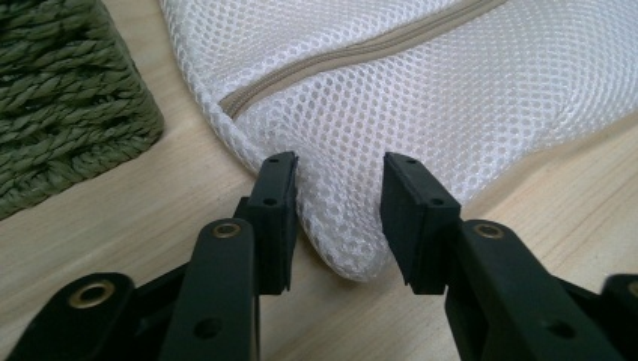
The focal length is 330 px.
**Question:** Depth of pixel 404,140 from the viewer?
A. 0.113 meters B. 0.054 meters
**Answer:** A

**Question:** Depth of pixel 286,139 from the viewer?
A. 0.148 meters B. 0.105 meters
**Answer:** B

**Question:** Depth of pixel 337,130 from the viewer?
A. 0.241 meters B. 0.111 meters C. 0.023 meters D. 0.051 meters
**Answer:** B

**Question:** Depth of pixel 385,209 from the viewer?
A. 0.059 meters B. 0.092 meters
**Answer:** B

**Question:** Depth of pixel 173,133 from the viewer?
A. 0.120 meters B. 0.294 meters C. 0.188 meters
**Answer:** A

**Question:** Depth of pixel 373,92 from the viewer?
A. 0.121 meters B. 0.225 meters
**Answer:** A

